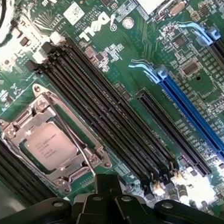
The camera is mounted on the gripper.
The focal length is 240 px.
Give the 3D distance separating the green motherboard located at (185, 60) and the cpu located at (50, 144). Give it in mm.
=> ~136 mm.
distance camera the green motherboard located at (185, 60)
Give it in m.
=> ~0.184 m.
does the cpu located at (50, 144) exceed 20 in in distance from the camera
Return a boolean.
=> False
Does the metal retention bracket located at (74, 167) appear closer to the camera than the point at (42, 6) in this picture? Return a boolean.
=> False
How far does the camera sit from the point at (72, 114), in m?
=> ~0.211 m.
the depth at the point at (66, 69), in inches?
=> ~7.7 in.
